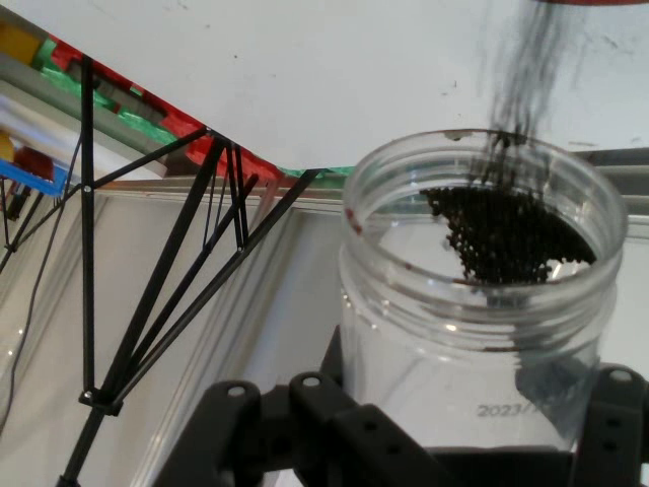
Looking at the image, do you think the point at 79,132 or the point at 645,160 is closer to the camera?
the point at 645,160

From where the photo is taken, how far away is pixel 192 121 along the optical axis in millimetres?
975

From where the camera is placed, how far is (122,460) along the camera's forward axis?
1.388m

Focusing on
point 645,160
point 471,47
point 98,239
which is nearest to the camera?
point 471,47

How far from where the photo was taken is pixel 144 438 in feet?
4.385

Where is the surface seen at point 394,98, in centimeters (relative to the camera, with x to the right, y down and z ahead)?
(5.4, -11.1, 47.0)

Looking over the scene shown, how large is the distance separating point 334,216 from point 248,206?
0.891ft

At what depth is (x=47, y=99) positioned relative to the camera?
1164mm

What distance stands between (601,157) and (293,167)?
14.42 inches

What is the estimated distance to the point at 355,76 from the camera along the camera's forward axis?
0.460 metres

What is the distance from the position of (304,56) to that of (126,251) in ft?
5.746

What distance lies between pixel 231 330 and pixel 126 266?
102.7cm

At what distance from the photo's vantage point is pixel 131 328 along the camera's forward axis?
0.894m

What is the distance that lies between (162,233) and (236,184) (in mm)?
1039

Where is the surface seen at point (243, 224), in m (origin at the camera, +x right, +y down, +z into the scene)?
(-0.111, -0.027, 0.846)

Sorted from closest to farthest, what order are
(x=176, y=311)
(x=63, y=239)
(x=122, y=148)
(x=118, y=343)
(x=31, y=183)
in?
(x=122, y=148)
(x=176, y=311)
(x=118, y=343)
(x=31, y=183)
(x=63, y=239)

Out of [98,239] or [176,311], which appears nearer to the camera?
[176,311]

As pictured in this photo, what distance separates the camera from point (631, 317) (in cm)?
56.9

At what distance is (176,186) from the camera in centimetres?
167.3

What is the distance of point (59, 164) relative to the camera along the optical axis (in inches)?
71.49

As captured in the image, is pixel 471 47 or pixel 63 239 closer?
pixel 471 47

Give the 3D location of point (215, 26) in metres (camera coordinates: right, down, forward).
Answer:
(-0.084, -0.169, 0.480)

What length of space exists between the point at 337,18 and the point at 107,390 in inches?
26.34
